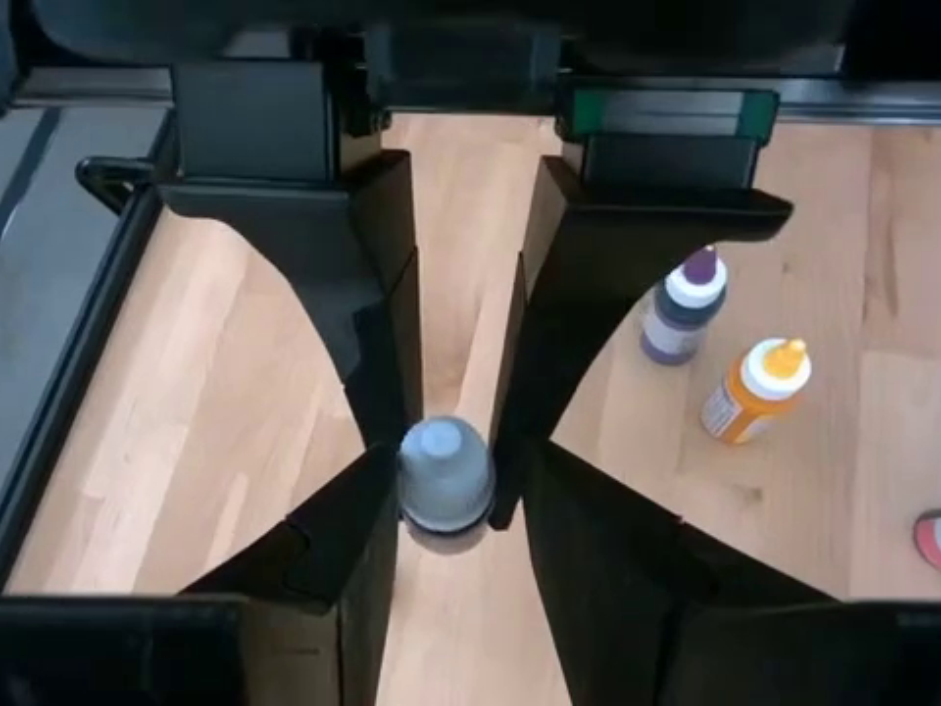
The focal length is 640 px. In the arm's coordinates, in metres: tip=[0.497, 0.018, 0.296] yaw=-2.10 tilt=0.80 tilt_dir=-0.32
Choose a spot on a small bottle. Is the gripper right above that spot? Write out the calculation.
Small bottle: pixel (444, 471)
Where the gripper would land: (468, 470)
Offset right in the picture ≈ -0.003 m
Offset up in the picture ≈ -0.002 m
Picture right, in the arm's axes = (cos(yaw), sin(yaw)) = (cos(-2.10), sin(-2.10)) = (-0.505, -0.863)
Picture up, in the arm's axes = (-sin(yaw), cos(yaw)) = (0.863, -0.505)
Move = offset right · picture right + offset up · picture up = -0.003 · (-0.505, -0.863) + (-0.002) · (0.863, -0.505) = (0.000, 0.004) m
New position = tip + move = (0.497, 0.018) + (0.000, 0.004) = (0.497, 0.022) m
Distance to move = √(0.000² + 0.004²) = 0.004 m
Lined up (within 0.02 m)? 0.004 < 0.02, so yes
